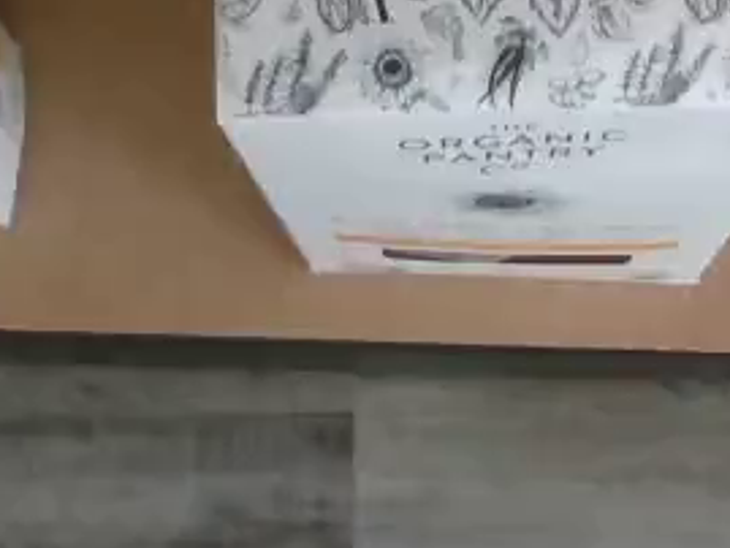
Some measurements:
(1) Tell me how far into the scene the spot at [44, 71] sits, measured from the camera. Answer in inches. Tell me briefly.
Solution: Along the camera's viewing axis, the spot at [44, 71] is 20.5 inches out.
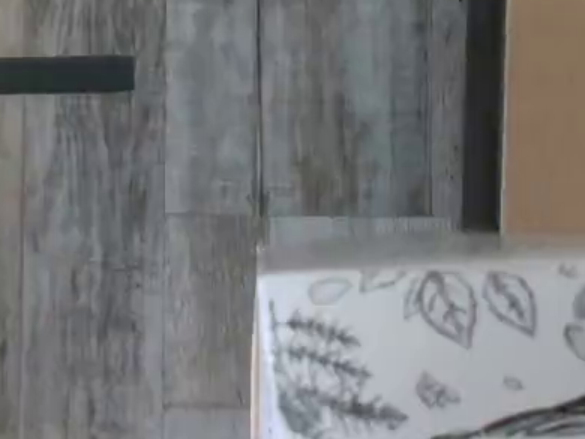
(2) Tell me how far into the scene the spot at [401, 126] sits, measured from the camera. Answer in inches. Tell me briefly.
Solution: Along the camera's viewing axis, the spot at [401, 126] is 18.0 inches out.
